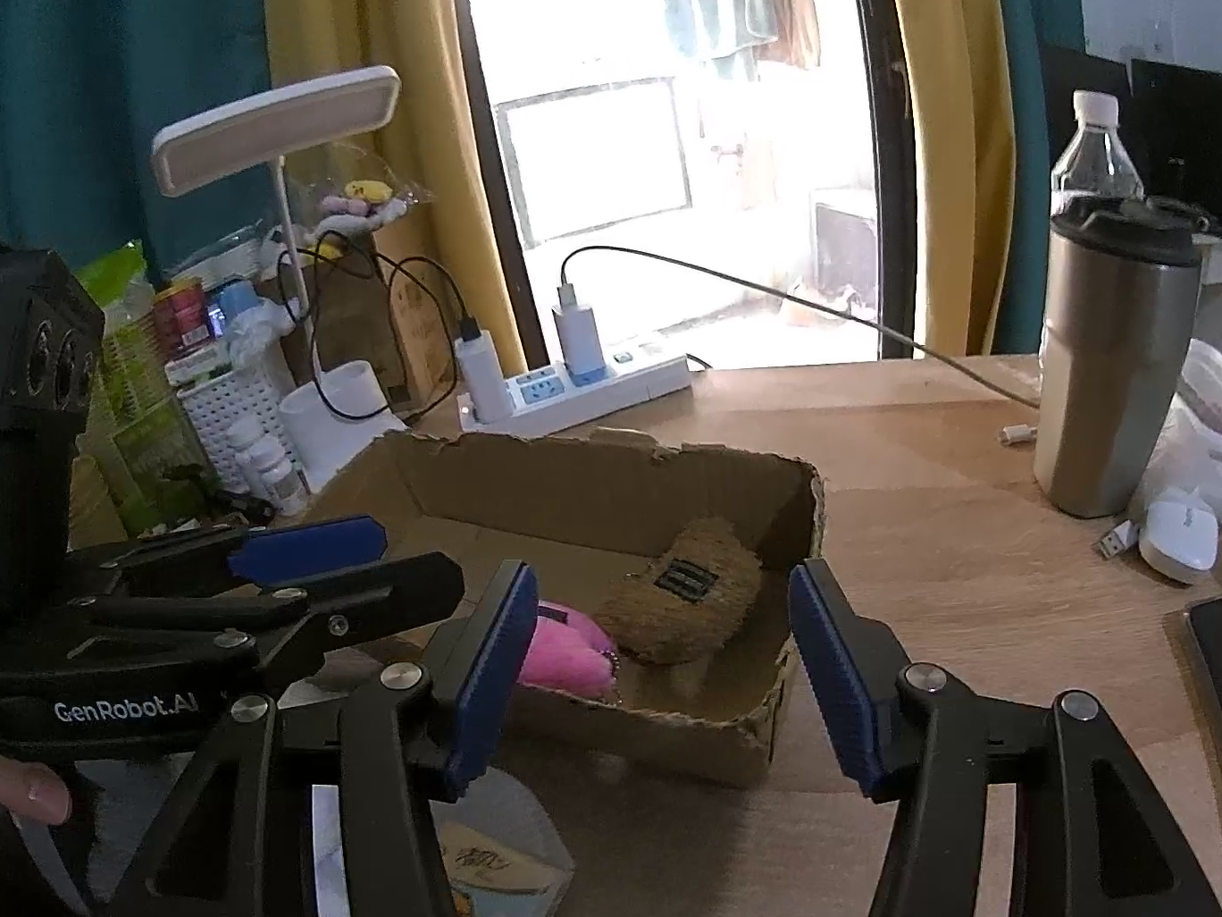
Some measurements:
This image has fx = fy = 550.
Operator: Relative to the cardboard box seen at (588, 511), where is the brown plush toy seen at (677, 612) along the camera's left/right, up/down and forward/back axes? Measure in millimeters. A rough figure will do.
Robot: right by 45 millimeters, down by 29 millimeters and back by 76 millimeters
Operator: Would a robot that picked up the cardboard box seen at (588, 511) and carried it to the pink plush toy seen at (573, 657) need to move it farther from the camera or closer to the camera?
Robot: closer
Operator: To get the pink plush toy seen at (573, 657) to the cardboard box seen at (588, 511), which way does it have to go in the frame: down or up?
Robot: up
